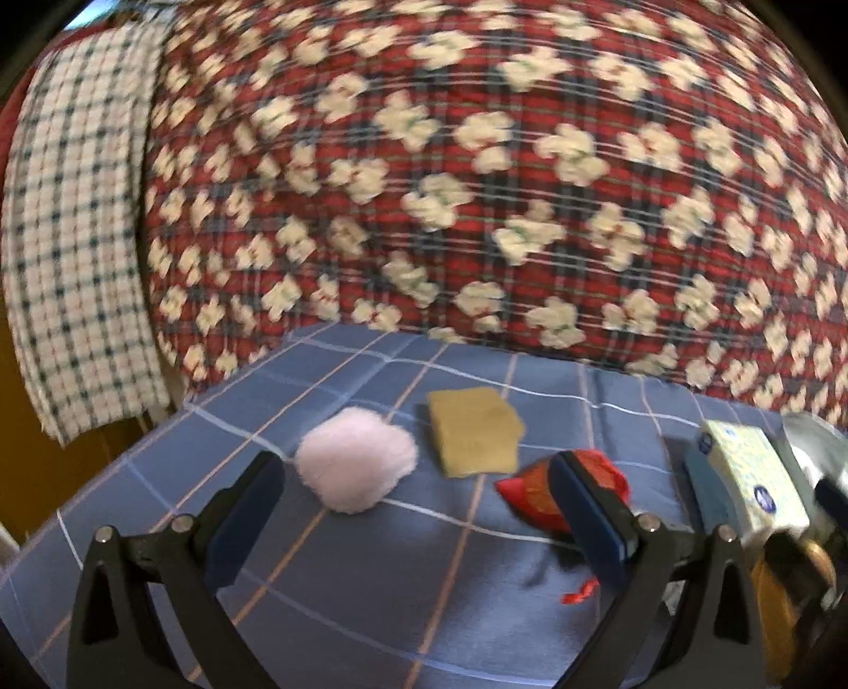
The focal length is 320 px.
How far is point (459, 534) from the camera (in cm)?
17.8
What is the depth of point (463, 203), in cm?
33.1
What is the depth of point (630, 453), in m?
0.237
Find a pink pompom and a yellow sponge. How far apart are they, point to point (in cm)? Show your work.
Pink pompom: pixel (351, 458), depth ≈ 19.5 cm
Yellow sponge: pixel (478, 429), depth ≈ 21.5 cm
Gap across the image ≈ 8.4 cm
Depth gap = 21.5 - 19.5 = 2.0 cm
Straight-line distance = √(gap across the image² + depth gap²) = √(8.4² + 2.0²) = 8.6 cm
